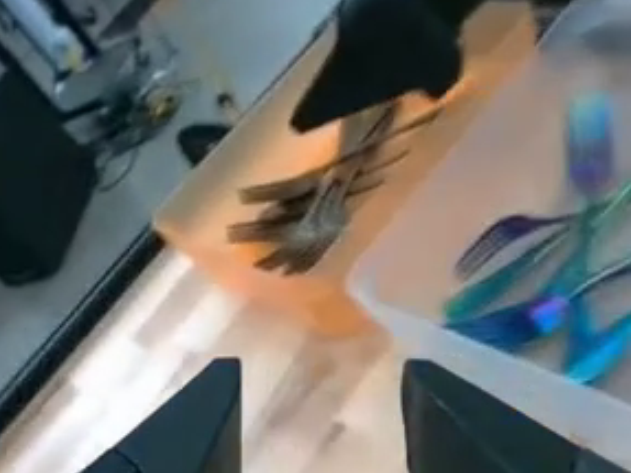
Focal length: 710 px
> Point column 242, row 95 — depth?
About 287.2 cm from the camera.
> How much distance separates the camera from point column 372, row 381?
41.1 cm from the camera.
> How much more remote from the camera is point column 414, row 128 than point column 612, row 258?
17.1 cm more distance.
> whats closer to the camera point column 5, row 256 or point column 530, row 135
Closer: point column 530, row 135
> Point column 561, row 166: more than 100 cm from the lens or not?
no
